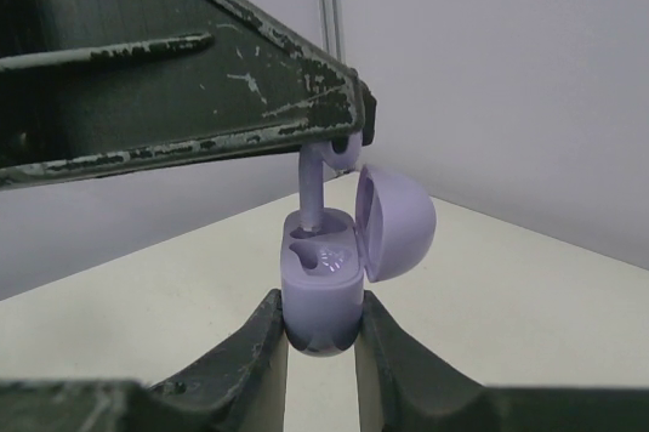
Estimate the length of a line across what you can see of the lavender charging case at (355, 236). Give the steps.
Actual span ~ 4.7 cm
Edges: (285, 322), (406, 176)
Span in pixels = sqrt((406 - 285)**2 + (322 - 176)**2) = 190 px
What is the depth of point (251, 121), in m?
0.100
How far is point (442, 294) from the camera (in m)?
0.552
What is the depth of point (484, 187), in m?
0.738
